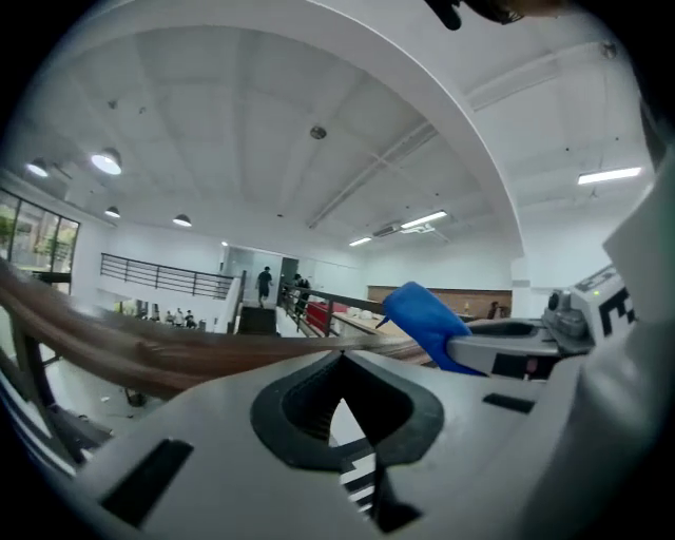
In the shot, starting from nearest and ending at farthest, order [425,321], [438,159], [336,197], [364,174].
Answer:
1. [425,321]
2. [438,159]
3. [364,174]
4. [336,197]

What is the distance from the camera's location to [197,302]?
4.40 m

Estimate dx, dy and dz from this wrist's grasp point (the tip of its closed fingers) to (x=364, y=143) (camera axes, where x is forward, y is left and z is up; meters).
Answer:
(2.237, -0.408, 2.293)

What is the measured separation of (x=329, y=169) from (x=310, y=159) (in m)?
0.47

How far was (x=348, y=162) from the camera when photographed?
2900 mm

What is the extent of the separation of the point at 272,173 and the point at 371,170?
2411 millimetres

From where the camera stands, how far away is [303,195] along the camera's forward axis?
14.269 ft

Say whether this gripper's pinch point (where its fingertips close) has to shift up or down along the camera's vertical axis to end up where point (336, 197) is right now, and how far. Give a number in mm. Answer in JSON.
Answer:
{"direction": "up", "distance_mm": 1936}

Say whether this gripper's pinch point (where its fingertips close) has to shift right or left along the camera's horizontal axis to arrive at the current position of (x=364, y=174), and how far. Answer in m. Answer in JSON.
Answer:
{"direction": "right", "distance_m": 0.465}

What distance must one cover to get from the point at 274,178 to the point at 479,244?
555.5 cm

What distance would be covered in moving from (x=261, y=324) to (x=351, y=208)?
468.2cm

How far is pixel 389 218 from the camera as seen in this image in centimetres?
465.9

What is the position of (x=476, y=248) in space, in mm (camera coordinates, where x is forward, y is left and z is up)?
(3388, -3519, 593)

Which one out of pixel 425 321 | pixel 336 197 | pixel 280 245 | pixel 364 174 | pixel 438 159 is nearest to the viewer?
pixel 425 321

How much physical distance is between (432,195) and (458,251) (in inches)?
71.47

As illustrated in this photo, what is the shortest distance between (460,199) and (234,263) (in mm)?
8440

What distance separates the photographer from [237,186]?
3.89 metres

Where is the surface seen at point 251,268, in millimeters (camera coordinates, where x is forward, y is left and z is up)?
(6849, 4148, 126)

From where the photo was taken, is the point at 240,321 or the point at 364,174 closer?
the point at 364,174

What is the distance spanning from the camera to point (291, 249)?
6.08 m

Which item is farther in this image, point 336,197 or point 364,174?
point 336,197

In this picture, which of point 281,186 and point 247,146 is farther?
point 281,186

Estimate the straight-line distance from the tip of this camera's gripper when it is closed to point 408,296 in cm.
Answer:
9.0

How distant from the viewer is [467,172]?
2.17m

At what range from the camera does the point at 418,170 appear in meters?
2.56

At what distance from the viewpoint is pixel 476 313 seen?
3193 mm

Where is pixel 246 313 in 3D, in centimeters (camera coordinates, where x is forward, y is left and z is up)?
(489.6, 323.2, -146.4)
